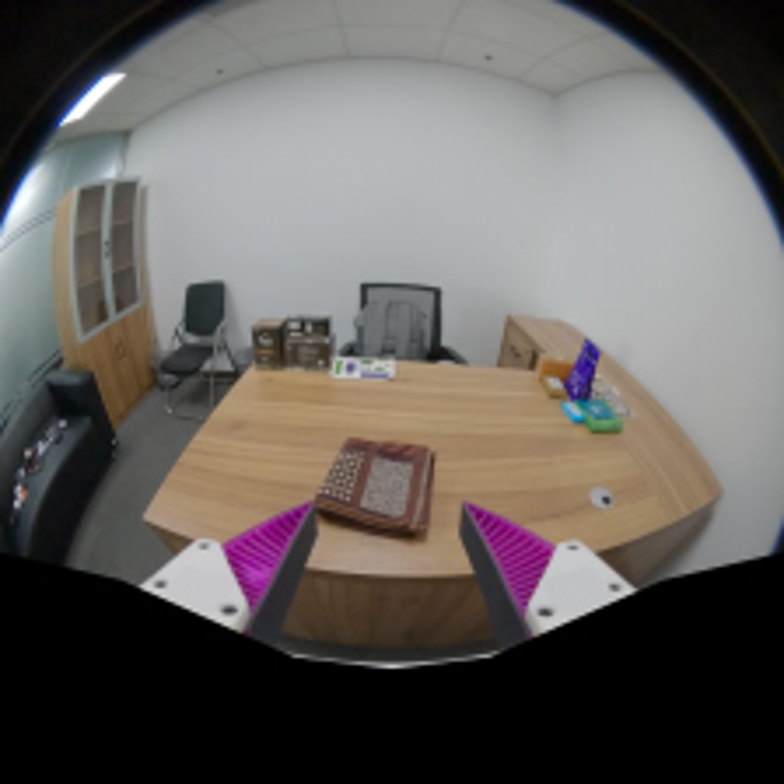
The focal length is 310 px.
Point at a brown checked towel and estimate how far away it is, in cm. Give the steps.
Pixel: (383, 484)
Edge pixels: (325, 479), (429, 491)
Size in the image = sqrt((429 - 325)^2 + (491 - 479)^2) = 105 px
Real size: about 17.9 cm
Distance from the camera = focal length * real size / size in the image = 310 * 17.9 / 105 = 52.8 cm
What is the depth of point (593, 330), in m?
1.48
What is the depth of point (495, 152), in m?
1.44
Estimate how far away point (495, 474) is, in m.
0.59
